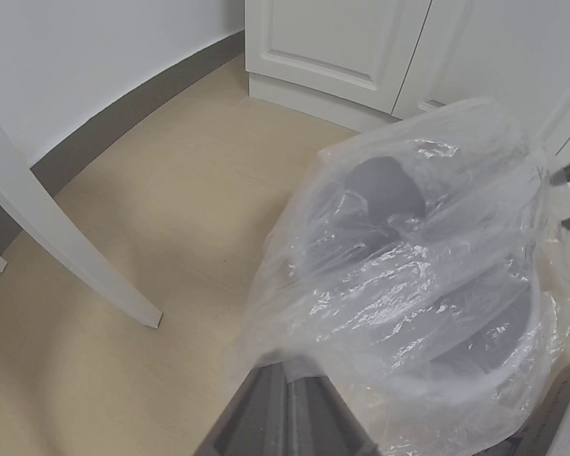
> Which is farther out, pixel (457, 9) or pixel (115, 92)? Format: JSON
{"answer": "pixel (115, 92)"}
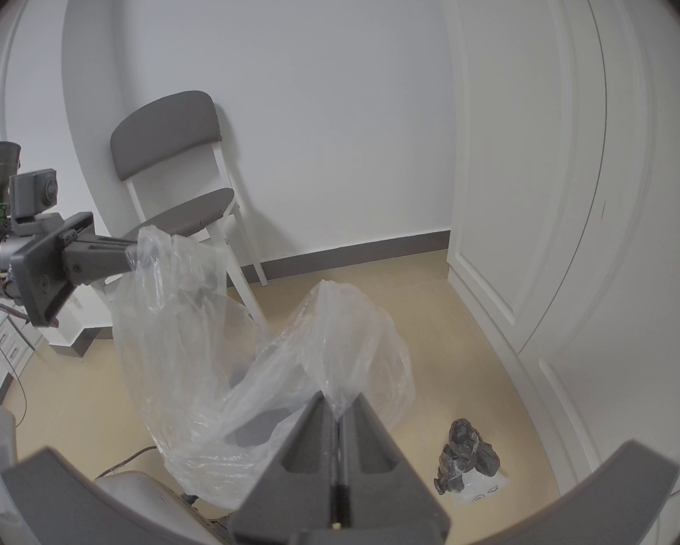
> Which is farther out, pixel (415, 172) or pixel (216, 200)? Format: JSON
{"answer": "pixel (415, 172)"}
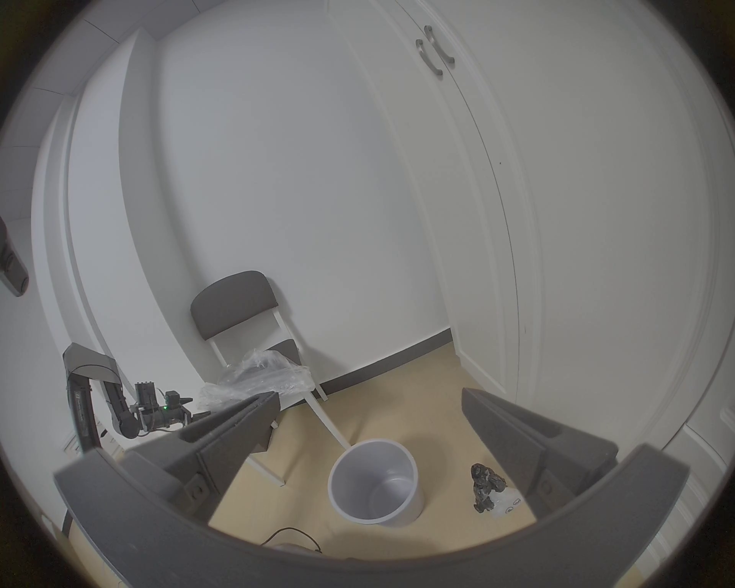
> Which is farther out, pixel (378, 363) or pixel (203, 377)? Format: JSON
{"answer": "pixel (378, 363)"}
